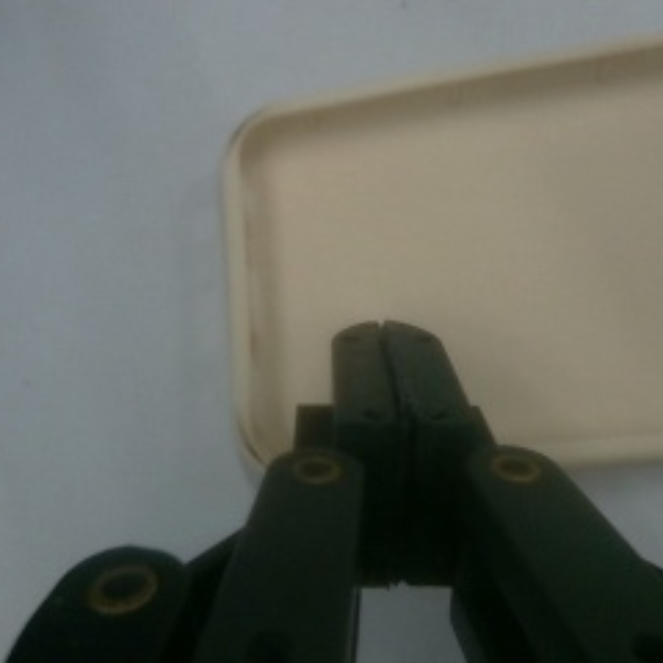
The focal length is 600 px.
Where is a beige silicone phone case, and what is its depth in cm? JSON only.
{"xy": [622, 214], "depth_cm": 12.3}
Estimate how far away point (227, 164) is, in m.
0.135
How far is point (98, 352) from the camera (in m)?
0.135
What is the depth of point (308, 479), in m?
0.068
